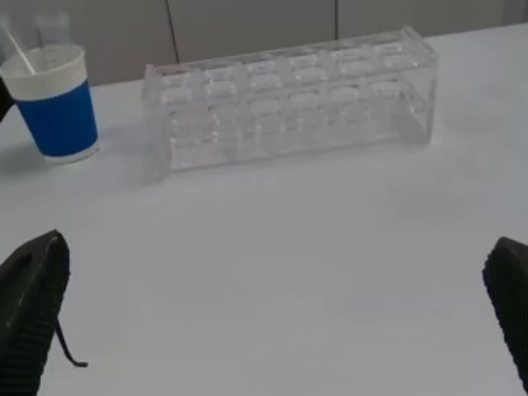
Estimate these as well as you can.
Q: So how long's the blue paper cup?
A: 10.1 centimeters
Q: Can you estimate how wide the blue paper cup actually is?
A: 6.5 centimeters
